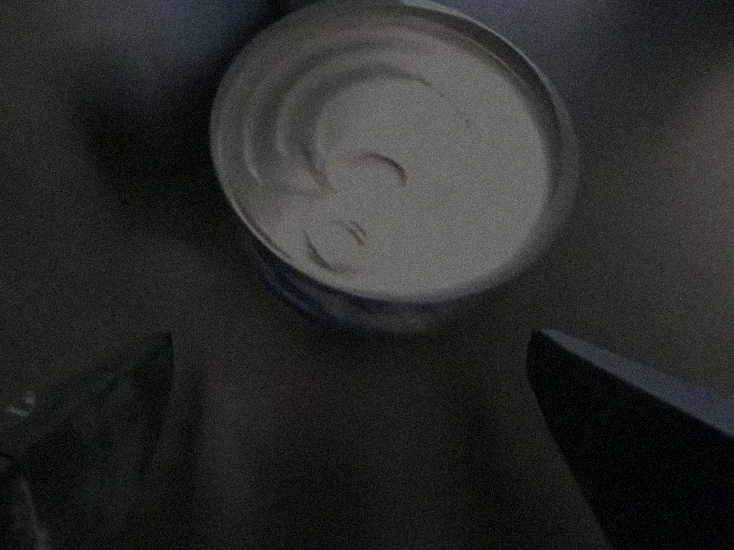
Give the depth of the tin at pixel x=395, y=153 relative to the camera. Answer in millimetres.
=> Roughly 107 mm.
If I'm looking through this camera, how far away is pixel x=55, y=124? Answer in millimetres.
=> Roughly 156 mm.
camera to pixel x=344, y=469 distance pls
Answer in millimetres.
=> Roughly 126 mm.
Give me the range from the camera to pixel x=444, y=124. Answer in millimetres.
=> Roughly 113 mm.
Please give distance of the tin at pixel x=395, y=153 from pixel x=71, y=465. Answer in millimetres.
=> Roughly 82 mm.
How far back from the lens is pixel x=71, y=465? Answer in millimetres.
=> Roughly 65 mm.
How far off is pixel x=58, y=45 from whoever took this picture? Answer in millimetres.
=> Roughly 169 mm.
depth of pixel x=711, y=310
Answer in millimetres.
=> Roughly 155 mm.
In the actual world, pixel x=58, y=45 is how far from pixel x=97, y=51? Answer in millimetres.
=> Roughly 15 mm.
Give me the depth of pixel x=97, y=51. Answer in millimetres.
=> Roughly 169 mm.
